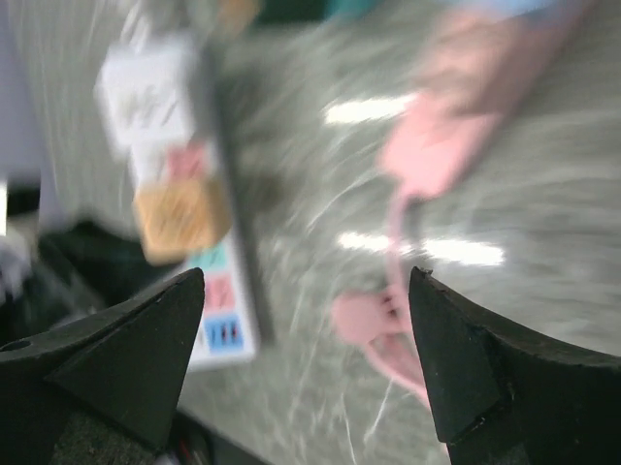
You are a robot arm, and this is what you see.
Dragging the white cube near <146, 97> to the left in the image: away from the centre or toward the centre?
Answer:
away from the centre
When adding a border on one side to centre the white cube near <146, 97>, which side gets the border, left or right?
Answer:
left
